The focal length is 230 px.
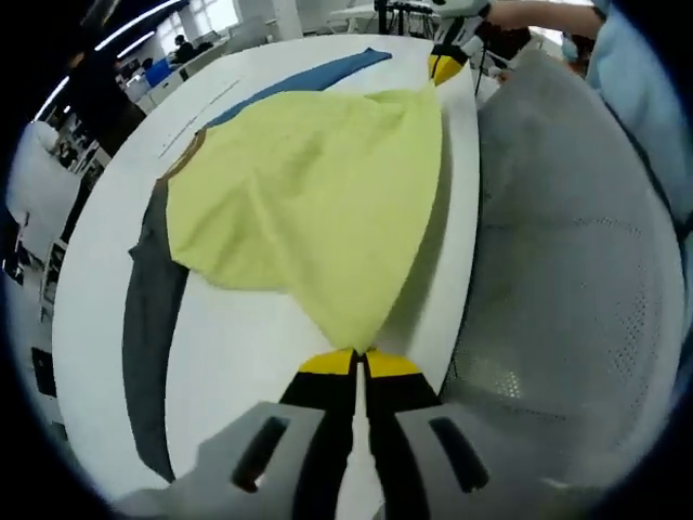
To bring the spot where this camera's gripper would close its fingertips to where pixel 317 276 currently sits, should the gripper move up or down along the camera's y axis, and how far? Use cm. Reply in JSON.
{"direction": "up", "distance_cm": 3.4}

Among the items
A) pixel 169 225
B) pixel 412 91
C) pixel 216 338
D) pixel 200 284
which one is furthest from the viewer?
pixel 412 91

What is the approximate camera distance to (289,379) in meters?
0.154

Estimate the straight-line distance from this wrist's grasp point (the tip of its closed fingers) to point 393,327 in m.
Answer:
0.051

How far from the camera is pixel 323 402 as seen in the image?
0.068 meters

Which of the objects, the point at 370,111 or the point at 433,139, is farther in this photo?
the point at 370,111

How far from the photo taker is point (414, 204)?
18.1 cm

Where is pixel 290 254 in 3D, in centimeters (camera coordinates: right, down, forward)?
(-5.4, 0.0, 18.2)

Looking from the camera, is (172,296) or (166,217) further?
(166,217)

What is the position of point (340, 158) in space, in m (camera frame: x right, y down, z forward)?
(-0.017, -0.100, 0.224)

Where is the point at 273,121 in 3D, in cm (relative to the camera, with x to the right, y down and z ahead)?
(-11.9, -19.1, 27.3)

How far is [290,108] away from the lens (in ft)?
0.920

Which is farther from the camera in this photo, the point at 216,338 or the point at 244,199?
the point at 244,199

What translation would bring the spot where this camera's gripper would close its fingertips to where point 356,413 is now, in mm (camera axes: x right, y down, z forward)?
(3, 69, 17)

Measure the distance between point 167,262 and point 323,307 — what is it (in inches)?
7.95

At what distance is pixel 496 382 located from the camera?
0.410 feet

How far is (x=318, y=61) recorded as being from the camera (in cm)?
39.7

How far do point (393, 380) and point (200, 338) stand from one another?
18.6 cm

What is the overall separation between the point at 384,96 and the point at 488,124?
0.154m

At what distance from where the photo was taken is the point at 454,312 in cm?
16.4

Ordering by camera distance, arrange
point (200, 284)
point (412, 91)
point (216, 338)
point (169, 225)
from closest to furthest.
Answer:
1. point (216, 338)
2. point (200, 284)
3. point (169, 225)
4. point (412, 91)

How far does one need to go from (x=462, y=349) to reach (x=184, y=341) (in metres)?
0.256

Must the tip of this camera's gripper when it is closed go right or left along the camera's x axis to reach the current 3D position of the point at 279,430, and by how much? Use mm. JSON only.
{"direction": "left", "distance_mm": 20}

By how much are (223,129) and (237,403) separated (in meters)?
0.385

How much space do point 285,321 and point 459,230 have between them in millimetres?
170

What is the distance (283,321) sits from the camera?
0.564 feet

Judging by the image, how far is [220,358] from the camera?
162mm
